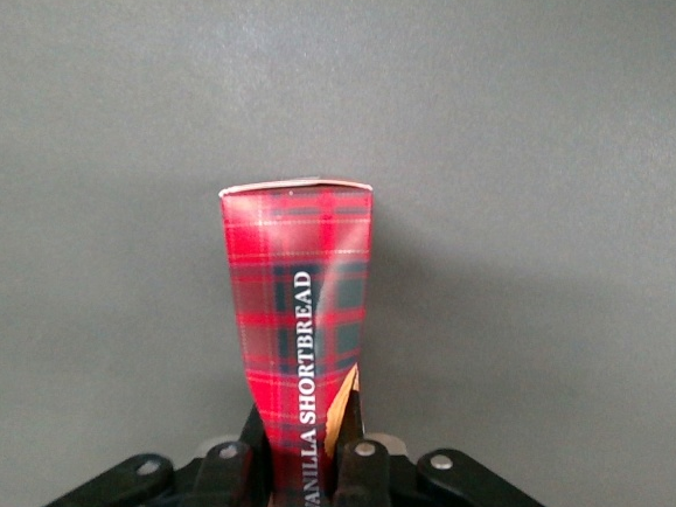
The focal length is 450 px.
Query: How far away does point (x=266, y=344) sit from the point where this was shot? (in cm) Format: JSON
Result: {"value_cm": 11.9}
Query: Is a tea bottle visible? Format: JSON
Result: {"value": false}
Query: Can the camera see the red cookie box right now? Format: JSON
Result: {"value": true}
